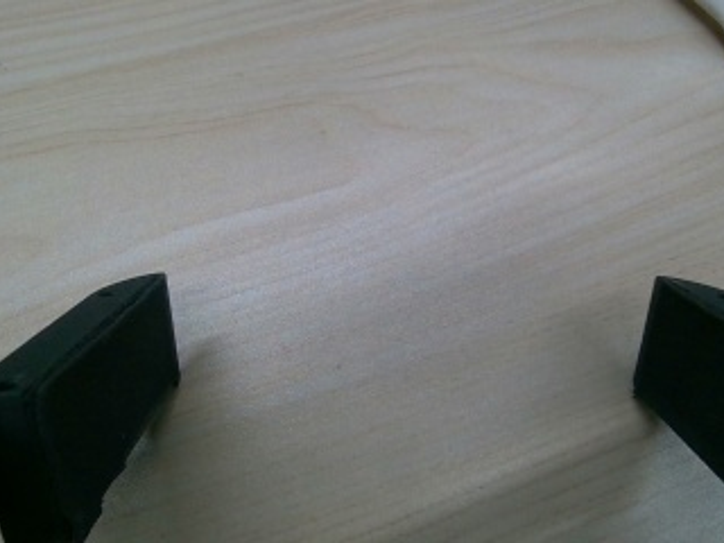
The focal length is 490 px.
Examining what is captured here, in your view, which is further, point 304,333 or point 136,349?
point 304,333

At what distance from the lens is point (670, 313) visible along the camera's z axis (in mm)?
76

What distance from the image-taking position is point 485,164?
123mm

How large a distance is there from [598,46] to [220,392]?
13.8 cm

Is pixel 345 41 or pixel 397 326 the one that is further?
pixel 345 41

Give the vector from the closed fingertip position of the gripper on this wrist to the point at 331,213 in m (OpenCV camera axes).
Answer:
(-0.017, -0.021, 0.003)

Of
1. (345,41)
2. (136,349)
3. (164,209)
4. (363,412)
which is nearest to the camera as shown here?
(136,349)

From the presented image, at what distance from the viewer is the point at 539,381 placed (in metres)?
0.099

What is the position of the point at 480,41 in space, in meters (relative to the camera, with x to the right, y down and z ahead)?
(0.034, -0.067, 0.142)

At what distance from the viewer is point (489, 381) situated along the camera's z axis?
3.91 inches

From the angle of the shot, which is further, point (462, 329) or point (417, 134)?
point (417, 134)

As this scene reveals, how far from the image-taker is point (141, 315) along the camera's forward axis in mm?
77

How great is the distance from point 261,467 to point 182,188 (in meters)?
0.068

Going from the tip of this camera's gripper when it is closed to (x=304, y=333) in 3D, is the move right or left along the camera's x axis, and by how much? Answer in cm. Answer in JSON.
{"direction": "left", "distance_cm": 2.2}

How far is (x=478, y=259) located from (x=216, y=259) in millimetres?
59

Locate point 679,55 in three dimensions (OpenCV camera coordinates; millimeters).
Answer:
(91, -62, 139)

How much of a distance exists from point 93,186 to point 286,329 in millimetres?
62

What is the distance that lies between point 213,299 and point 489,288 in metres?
0.060

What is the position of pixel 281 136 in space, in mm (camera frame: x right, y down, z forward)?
(-21, -35, 127)

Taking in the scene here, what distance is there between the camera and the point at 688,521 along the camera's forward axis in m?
0.088

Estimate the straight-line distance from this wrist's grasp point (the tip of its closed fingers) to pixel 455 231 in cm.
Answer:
2.1

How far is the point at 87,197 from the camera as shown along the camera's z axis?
119 millimetres

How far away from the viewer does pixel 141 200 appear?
4.67 inches

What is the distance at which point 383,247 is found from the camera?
113 mm

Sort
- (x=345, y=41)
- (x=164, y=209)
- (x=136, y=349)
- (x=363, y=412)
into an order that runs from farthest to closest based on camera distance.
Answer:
(x=345, y=41) → (x=164, y=209) → (x=363, y=412) → (x=136, y=349)

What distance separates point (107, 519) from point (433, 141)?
0.108m

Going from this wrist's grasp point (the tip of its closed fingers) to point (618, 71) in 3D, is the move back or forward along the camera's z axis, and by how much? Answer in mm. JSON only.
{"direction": "forward", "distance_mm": 23}
